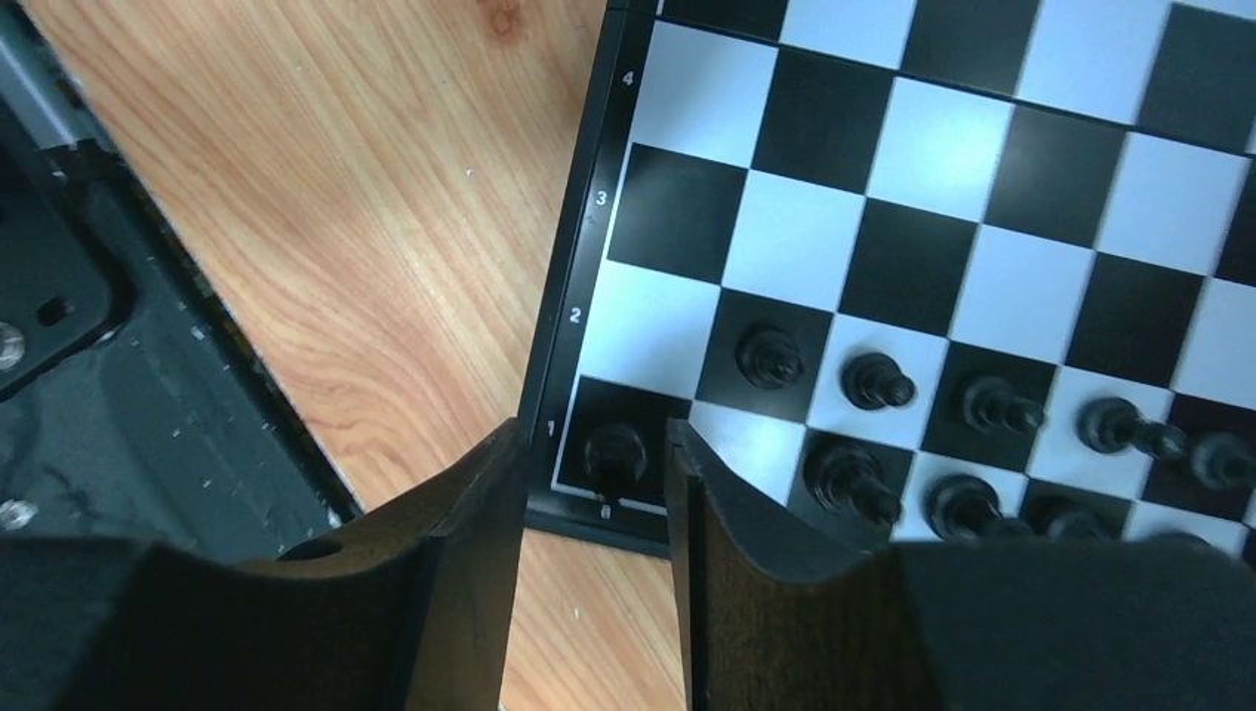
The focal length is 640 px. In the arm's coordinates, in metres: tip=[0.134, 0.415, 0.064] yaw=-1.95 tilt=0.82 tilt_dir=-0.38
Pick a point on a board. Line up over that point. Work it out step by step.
Board: at (930, 181)
Spot straight below the gripper: (601, 419)
Error right in the picture: about 0.087 m
Error up in the picture: about 0.063 m
Picture right, in the arm's axes = (cos(yaw), sin(yaw)) = (cos(-1.95), sin(-1.95)) = (-0.370, -0.929)
Picture up, in the arm's axes = (-sin(yaw), cos(yaw)) = (0.929, -0.370)
Move = error right * picture right + error up * picture up = 0.087 * (-0.370, -0.929) + 0.063 * (0.929, -0.370) = (0.026, -0.104) m
Goal = tip + move = (0.134, 0.415) + (0.026, -0.104) = (0.160, 0.311) m
Length of the move = sqrt(0.026^2 + (-0.104)^2) = 0.107 m
Lined up to begin with (within 0.02 m)? 0.107 >= 0.02, so no
